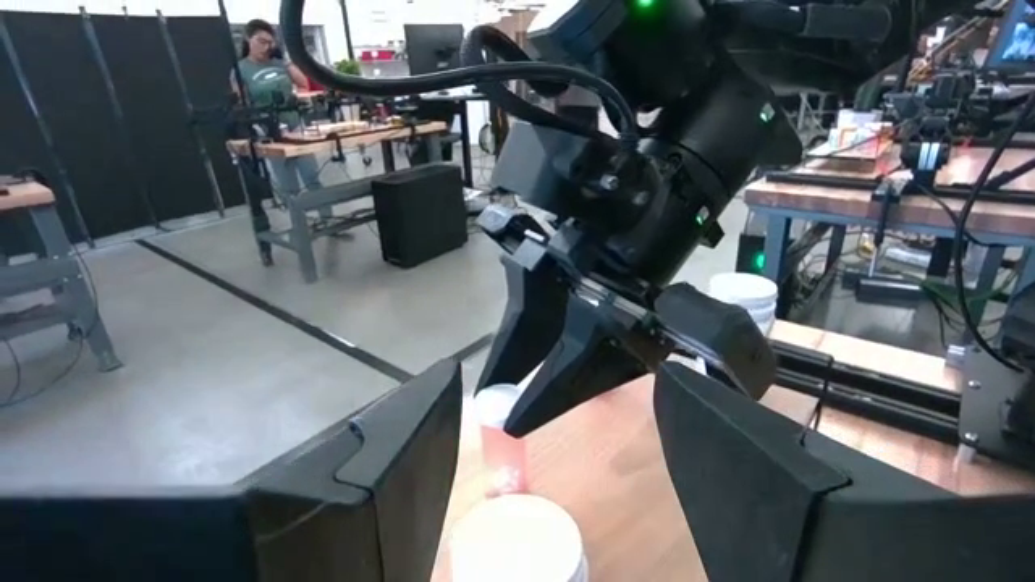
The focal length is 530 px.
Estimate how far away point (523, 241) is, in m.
0.26
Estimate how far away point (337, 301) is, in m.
2.89
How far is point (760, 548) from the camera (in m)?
0.07
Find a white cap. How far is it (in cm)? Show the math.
Position in the image: (515, 542)
Edges: (452, 538), (579, 538)
Size in the image = 579 − 452 = 127 px
Physical size ≈ 3.8 cm
Distance from the camera = focal length × physical size / size in the image = 530 × 3.8 / 127 = 15.9 cm
